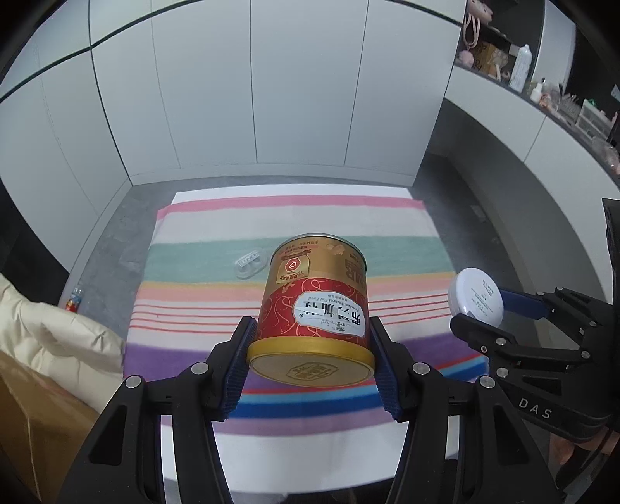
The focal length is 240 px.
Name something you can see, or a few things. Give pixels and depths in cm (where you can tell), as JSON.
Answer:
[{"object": "striped towel", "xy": [217, 271], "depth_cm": 35.6}, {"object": "white table", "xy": [271, 465]}, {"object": "red-and-gold can", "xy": [316, 310], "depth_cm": 9.4}]

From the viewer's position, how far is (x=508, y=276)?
37.75 inches

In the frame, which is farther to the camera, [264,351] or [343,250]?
[343,250]

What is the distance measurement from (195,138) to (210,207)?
0.887 metres

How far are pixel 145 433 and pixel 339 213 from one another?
1.447 ft

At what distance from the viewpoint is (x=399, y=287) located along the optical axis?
1.180 ft

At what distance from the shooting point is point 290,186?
0.489 m

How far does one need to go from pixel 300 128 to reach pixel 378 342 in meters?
1.158

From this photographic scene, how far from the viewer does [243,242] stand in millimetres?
393

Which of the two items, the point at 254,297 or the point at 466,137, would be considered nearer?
the point at 254,297

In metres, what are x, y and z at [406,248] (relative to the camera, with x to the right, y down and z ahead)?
(0.179, -0.024, 0.408)

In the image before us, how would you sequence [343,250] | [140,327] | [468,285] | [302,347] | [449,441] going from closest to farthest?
[302,347] < [343,250] < [468,285] < [449,441] < [140,327]

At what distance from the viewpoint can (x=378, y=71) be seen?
76.3cm

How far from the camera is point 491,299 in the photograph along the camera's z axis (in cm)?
15.1

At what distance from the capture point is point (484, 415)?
0.047 metres

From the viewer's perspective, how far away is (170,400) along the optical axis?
6.1 cm

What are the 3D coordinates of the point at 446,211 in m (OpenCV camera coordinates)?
(0.817, -0.293, 1.206)

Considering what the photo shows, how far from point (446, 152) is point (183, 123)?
1.918 metres
